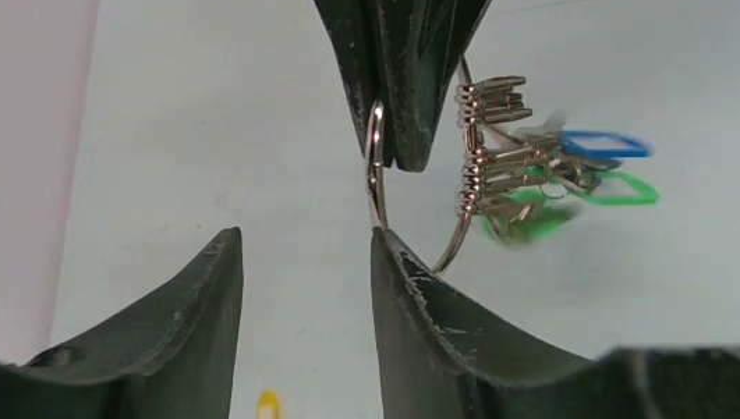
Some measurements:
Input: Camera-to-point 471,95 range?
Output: The z-distance from the camera to point 471,95 is 9.1 inches.
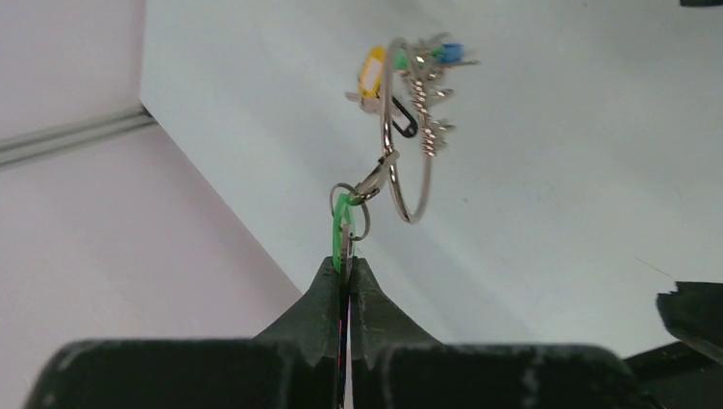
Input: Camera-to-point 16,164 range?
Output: The z-distance from the camera to point 16,164 is 24.2 inches.
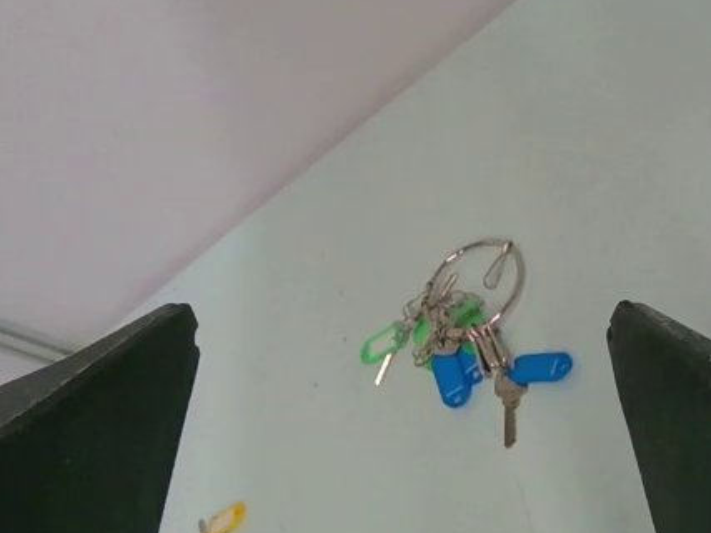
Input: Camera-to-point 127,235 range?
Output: The z-distance from the camera to point 127,235 is 35.2 inches.
